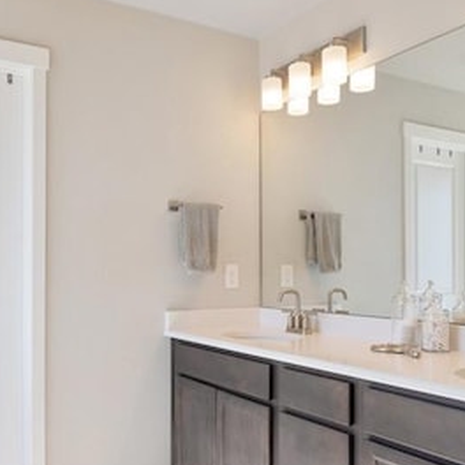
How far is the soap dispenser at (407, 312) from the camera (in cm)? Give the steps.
Endpoints: (406, 283), (404, 349)
Actual size ≈ 25.4 cm
Apparent size = √((406 − 404)² + (349 − 283)²) = 66 px
Focal length ≈ 540 px
Distance = focal length × actual size / apparent size = 540 × 25.4 / 66 = 207.8 cm
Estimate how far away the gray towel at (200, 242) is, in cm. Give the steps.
Endpoints: (200, 202), (195, 272)
Actual size ≈ 34.0 cm
Apparent size = √((200 − 195)² + (272 − 202)²) = 70 px
Distance = focal length × actual size / apparent size = 540 × 34.0 / 70 = 262.3 cm
